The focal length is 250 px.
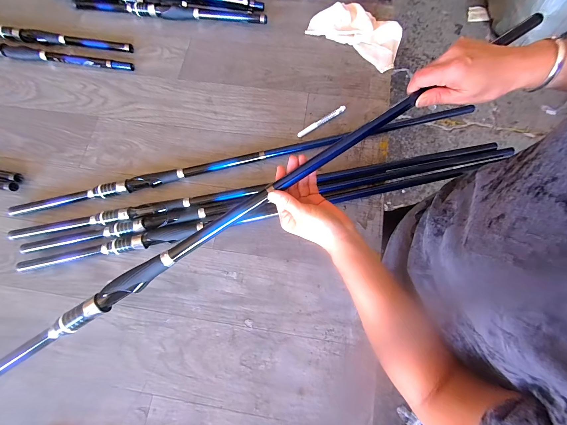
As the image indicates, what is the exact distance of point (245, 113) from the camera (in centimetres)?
56.5

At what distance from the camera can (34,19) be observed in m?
0.66

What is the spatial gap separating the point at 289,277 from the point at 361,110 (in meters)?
0.39

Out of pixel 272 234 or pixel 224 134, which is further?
pixel 224 134

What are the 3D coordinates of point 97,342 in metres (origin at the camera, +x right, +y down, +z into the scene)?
(-0.328, 0.229, 0.447)

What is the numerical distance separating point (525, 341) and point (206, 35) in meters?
0.78

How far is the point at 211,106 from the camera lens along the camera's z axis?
1.878 feet

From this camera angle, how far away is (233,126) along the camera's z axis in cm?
55.6

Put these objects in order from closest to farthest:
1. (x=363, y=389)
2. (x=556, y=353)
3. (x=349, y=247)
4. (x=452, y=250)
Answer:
(x=556, y=353), (x=452, y=250), (x=349, y=247), (x=363, y=389)

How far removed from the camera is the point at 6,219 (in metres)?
0.51

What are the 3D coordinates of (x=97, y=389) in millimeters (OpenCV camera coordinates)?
(-315, 301, 431)

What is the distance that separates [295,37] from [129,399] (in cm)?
81.8

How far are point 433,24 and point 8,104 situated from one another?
211.0 centimetres

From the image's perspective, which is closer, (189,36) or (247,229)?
(247,229)

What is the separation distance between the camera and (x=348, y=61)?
0.59 m

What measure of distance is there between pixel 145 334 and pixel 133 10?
75.9 cm

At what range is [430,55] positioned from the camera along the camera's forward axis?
152.6cm

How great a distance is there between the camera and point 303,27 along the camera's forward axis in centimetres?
62.5

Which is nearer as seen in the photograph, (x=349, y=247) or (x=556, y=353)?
(x=556, y=353)

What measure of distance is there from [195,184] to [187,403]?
386 millimetres

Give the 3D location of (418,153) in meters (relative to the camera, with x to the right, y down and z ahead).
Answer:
(0.738, -0.323, 1.392)

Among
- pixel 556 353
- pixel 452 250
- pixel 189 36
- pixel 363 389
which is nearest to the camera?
pixel 556 353

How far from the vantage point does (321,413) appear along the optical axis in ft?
1.35
